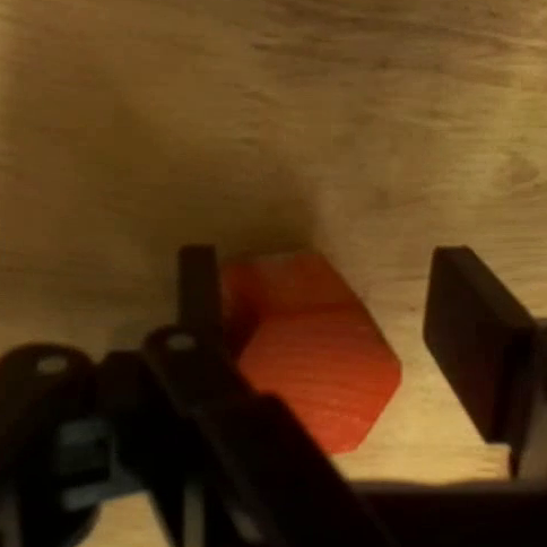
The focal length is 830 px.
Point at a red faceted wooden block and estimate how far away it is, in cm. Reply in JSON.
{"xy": [319, 366], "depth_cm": 15.5}
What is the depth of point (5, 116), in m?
0.164
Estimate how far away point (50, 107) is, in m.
0.164
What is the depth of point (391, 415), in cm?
20.5
